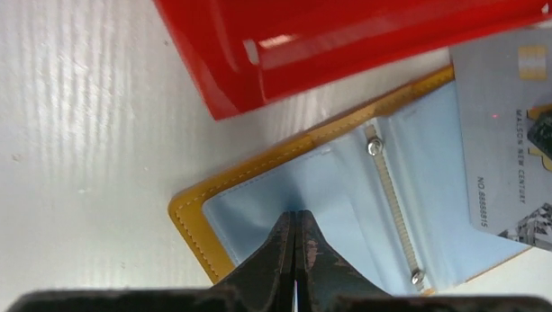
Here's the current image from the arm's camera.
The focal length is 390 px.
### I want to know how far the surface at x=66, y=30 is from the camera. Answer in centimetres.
11.9 centimetres

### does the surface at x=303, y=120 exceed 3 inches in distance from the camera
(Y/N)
Y

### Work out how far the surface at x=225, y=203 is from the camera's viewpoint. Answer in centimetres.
14.5 centimetres

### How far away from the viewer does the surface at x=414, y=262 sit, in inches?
6.7 inches

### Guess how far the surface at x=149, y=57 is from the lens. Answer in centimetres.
12.6 centimetres

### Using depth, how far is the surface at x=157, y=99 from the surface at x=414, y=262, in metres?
0.128 metres

